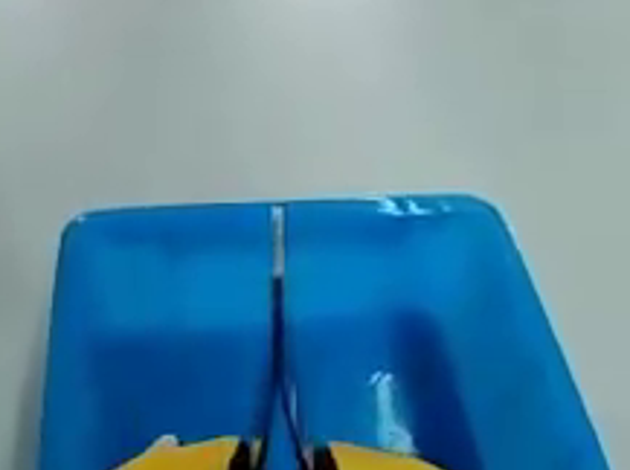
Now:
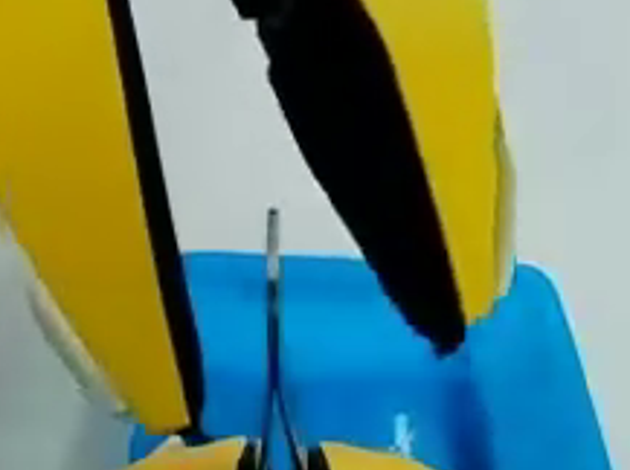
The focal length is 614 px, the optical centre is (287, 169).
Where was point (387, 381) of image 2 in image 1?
[340, 324]
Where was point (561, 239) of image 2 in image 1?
[520, 182]
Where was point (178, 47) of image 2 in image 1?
[120, 38]
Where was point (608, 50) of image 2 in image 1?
[558, 1]
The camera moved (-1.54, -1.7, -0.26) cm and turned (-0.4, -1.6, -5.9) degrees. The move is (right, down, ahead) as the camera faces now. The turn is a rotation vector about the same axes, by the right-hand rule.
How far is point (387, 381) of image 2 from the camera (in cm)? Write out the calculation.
Same point in image 1: (340, 324)
Lens distortion: too large to triangulate
Depth ~ 19.9 cm
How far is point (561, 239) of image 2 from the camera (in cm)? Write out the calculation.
Same point in image 1: (520, 182)
Lens distortion: too large to triangulate
Depth ~ 26.5 cm
